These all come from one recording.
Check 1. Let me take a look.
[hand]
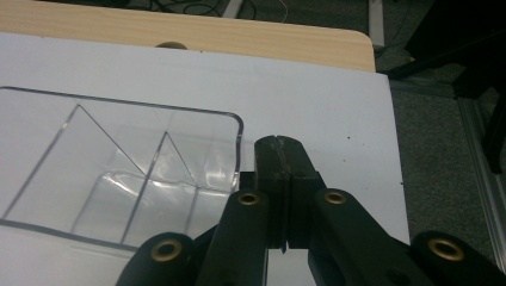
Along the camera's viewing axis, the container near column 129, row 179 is 0.215m out.
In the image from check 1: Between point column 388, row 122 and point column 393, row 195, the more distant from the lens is point column 388, row 122.
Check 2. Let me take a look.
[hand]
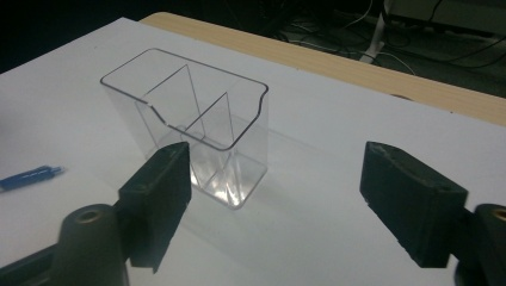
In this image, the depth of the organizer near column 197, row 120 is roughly 0.206m.
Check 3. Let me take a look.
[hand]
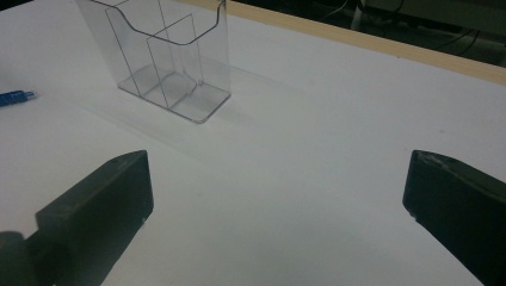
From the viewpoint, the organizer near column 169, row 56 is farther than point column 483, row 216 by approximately 0.151m.
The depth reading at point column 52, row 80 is 0.308m.
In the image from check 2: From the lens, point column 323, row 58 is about 0.431m away.
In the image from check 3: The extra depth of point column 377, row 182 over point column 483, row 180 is 0.158m.
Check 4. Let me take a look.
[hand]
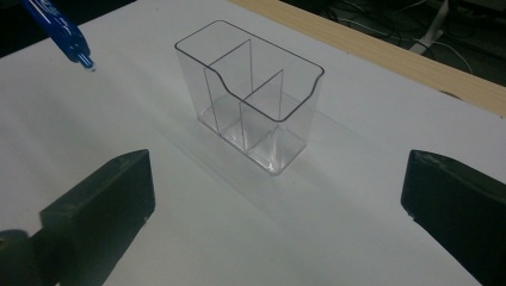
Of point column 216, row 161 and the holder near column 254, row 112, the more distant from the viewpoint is point column 216, row 161.
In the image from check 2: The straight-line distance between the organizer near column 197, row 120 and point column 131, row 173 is 0.114m.
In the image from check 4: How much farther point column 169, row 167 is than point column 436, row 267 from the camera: 0.063m.
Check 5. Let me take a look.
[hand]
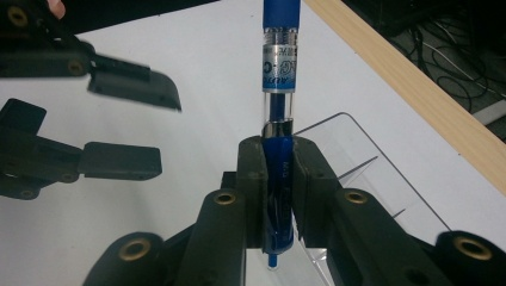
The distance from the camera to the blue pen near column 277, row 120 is 0.091m.
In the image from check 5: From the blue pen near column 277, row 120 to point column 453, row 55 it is 1.768m.
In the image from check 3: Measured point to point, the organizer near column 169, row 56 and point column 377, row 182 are 0.203m apart.
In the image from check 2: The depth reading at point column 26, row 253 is 0.218m.
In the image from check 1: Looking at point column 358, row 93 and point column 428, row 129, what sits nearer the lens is point column 358, row 93.
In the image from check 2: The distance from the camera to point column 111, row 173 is 0.269m.
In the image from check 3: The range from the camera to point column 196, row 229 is 0.192m.
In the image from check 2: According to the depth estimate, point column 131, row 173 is 0.268m from the camera.
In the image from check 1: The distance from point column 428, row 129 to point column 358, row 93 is 0.925m.
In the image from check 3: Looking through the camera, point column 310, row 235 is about 0.190m away.
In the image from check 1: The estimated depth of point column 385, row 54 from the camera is 1.194m.
